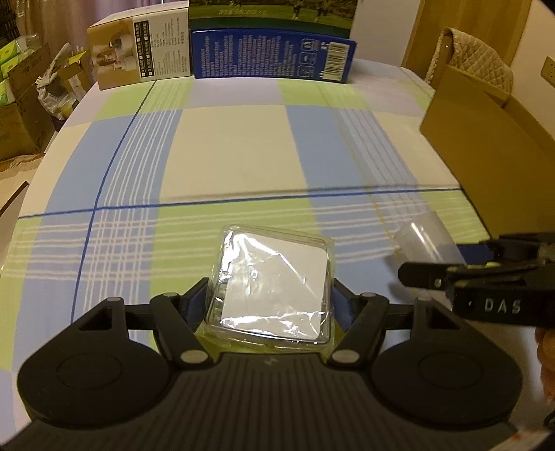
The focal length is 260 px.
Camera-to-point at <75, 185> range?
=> 9.1 inches from the camera.
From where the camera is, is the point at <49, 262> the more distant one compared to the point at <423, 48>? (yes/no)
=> No
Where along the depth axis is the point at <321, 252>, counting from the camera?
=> Roughly 5.6 inches from the viewpoint.
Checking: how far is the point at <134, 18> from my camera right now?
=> It's about 10.8 inches away.
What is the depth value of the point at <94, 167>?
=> It's roughly 9.8 inches from the lens.
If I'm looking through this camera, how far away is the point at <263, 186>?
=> The point at <263, 186> sits about 9.9 inches away.
